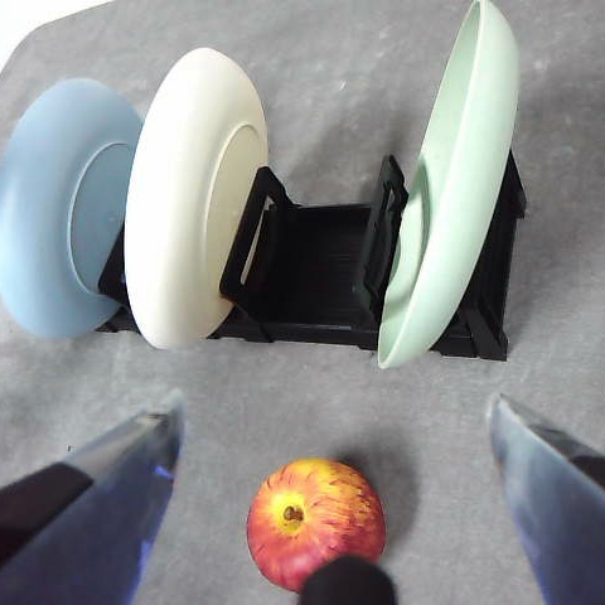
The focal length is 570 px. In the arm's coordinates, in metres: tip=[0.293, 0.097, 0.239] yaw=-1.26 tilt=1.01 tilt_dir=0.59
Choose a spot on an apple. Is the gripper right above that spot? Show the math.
Apple: at (316, 511)
Spot straight below the gripper: (499, 561)
Error right in the picture ≈ -0.079 m
Error up in the picture ≈ 0.018 m
Picture right, in the arm's axes = (cos(yaw), sin(yaw)) = (cos(-1.26), sin(-1.26)) = (0.306, -0.952)
Picture up, in the arm's axes = (-sin(yaw), cos(yaw)) = (0.952, 0.306)
Move = error right × picture right + error up × picture up = -0.079 × (0.306, -0.952) + 0.018 × (0.952, 0.306) = (-0.007, 0.081) m
Target = tip + move = (0.293, 0.097) + (-0.007, 0.081) = (0.286, 0.178) m
Distance to move = √((-0.007)² + 0.081²) = 0.081 m
Lined up (within 0.02 m)? 0.081 ≥ 0.02, so no
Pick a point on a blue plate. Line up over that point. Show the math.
Blue plate: at (64, 175)
Spot straight below the gripper: (499, 561)
Error right in the picture ≈ -0.230 m
Error up in the picture ≈ 0.228 m
Picture right, in the arm's axes = (cos(yaw), sin(yaw)) = (cos(-1.26), sin(-1.26)) = (0.306, -0.952)
Picture up, in the arm's axes = (-sin(yaw), cos(yaw)) = (0.952, 0.306)
Move = error right × picture right + error up × picture up = -0.230 × (0.306, -0.952) + 0.228 × (0.952, 0.306) = (0.147, 0.289) m
Target = tip + move = (0.293, 0.097) + (0.147, 0.289) = (0.440, 0.386) m
Distance to move = √(0.147² + 0.289²) = 0.324 m
Lined up already (within 0.02 m)? 0.324 ≥ 0.02, so no
